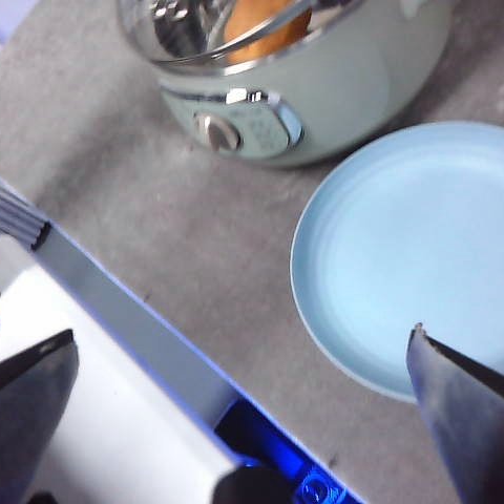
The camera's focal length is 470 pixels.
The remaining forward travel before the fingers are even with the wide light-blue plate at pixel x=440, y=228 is twenty-one centimetres.
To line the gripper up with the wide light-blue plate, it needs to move fourteen centimetres to the right.
